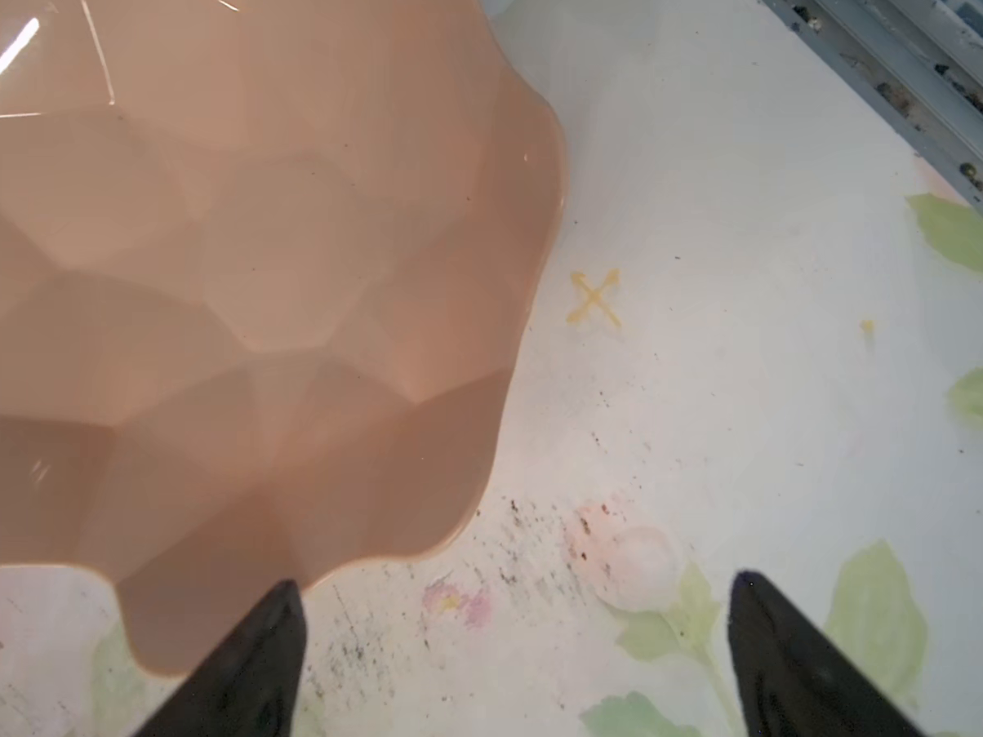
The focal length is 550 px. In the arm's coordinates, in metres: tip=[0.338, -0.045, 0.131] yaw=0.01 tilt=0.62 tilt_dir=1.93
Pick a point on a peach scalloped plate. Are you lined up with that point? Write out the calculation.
Peach scalloped plate: pixel (222, 203)
Going straight down, the gripper lands at: (578, 465)
Error right in the picture ≈ -0.160 m
Error up in the picture ≈ 0.105 m
Picture right, in the arm's axes = (cos(yaw), sin(yaw)) = (cos(0.01), sin(0.01)) = (1.000, 0.010)
Picture up, in the arm's axes = (-sin(yaw), cos(yaw)) = (-0.010, 1.000)
Move = error right × picture right + error up × picture up = -0.160 × (1.000, 0.010) + 0.105 × (-0.010, 1.000) = (-0.161, 0.103) m
Target = tip + move = (0.338, -0.045) + (-0.161, 0.103) = (0.177, 0.058) m
Length of the move = √((-0.161)² + 0.103²) = 0.191 m
Lined up (within 0.02 m)? 0.191 ≥ 0.02, so no
